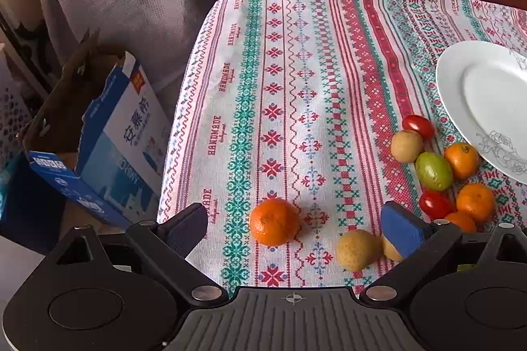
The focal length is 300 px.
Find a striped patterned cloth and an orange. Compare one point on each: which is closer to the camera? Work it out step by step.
Striped patterned cloth: at (302, 83), depth ≈ 28.7 cm
Orange: at (275, 223), depth ≈ 18.1 cm
Compare the depths: 18.1 < 28.7
Closer to the camera: orange
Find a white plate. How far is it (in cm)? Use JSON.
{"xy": [506, 106], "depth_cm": 26.4}
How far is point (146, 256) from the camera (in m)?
0.073
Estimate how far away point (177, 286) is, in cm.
6.2
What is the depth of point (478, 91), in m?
0.275
